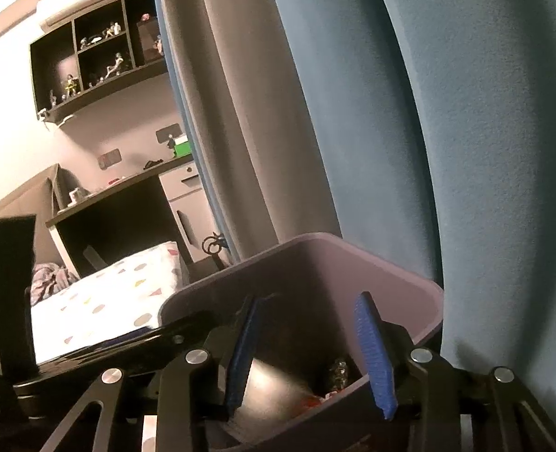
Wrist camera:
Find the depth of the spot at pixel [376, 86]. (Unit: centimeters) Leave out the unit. 16.8
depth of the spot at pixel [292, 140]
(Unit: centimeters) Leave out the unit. 32.2
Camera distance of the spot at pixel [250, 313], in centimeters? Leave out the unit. 10.0
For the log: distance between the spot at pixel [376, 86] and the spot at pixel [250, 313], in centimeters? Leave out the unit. 16.2
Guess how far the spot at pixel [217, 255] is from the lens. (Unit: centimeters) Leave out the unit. 136.5
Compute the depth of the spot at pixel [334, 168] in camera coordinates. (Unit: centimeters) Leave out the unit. 26.0
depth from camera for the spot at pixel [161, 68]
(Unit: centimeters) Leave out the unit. 156.7
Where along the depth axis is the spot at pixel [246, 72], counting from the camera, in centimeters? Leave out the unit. 30.1
